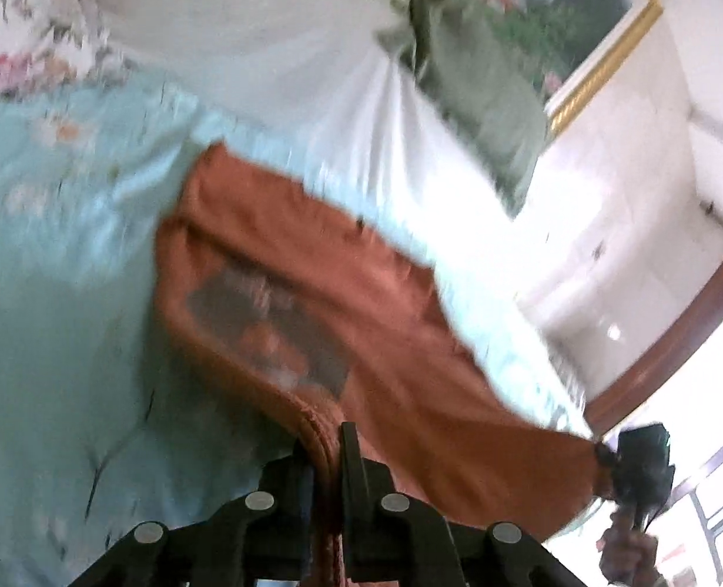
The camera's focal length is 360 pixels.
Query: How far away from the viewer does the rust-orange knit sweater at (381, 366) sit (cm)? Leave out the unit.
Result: 36.2
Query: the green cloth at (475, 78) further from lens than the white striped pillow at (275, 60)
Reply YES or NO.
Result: YES
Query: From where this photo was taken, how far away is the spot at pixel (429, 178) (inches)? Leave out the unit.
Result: 32.2
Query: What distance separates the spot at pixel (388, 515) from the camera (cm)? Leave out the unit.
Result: 7.1
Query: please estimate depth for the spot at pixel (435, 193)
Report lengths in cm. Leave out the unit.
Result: 85.2
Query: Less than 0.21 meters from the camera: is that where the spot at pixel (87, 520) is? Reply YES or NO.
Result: YES
